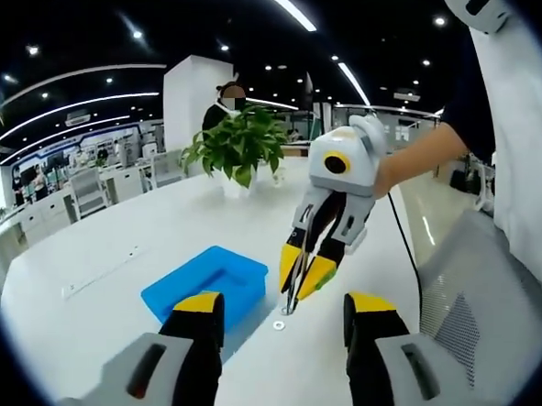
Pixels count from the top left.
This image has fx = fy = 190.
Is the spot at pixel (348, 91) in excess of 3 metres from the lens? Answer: yes
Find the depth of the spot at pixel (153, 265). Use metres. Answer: 0.351 metres or so.
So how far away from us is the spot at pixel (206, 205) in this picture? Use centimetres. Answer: Roughly 68.0 centimetres from the viewpoint.
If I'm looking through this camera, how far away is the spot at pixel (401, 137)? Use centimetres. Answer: It's roughly 443.9 centimetres from the lens.
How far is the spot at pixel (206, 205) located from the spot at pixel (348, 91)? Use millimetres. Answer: Somewhere around 5511 millimetres.
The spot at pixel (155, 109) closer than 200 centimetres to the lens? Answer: no
